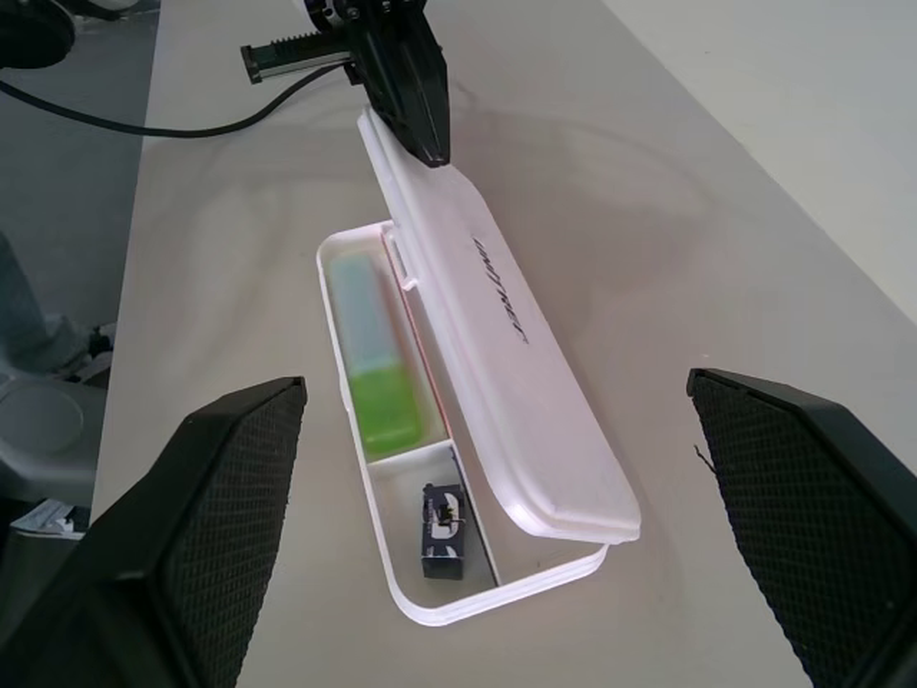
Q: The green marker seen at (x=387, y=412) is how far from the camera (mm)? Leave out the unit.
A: 236
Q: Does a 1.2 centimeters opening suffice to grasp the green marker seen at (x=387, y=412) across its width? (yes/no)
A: No
